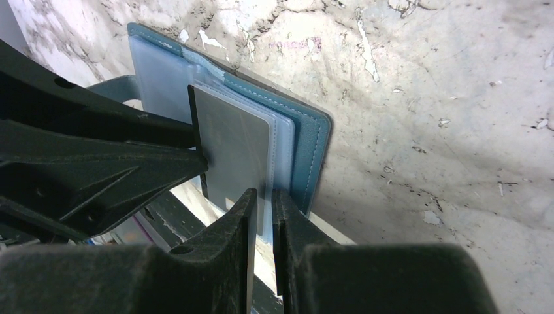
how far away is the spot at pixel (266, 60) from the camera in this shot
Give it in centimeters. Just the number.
12.4
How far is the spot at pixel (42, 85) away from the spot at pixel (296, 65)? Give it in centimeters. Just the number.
12.9
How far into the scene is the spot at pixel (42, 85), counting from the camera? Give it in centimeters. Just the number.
14.1
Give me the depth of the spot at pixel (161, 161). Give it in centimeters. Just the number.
15.1
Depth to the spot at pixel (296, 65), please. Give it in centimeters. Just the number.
11.4
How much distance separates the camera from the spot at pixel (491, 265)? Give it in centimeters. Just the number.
9.5
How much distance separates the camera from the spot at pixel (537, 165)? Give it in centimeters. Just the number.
7.5
